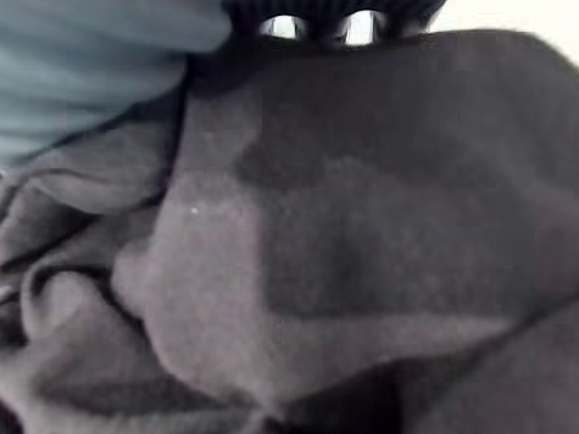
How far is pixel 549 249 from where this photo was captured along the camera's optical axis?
3.18 inches

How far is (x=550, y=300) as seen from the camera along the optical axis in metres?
0.077

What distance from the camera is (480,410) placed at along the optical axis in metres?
0.067

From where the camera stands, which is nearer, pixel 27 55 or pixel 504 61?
pixel 27 55

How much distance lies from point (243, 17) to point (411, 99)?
44mm

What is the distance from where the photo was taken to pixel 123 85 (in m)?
0.083

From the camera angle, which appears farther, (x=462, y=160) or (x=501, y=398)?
(x=462, y=160)

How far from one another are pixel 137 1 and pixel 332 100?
4.7cm

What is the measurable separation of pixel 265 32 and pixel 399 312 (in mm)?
69

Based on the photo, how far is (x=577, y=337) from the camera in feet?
0.233

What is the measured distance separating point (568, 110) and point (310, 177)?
0.054 m

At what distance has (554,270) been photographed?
0.079 m

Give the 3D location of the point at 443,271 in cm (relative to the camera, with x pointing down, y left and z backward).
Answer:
(1.2, -3.3, -8.1)

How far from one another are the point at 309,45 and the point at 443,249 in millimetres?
54

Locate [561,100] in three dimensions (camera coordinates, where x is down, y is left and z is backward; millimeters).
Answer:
(-23, -55, -78)

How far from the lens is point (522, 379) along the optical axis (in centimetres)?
6.9

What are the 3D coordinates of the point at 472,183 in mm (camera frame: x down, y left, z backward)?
(-8, -42, -89)

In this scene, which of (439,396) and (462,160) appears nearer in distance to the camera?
(439,396)

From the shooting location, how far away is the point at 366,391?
75mm

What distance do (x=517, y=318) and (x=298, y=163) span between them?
0.182 feet

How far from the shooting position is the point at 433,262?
0.082 m
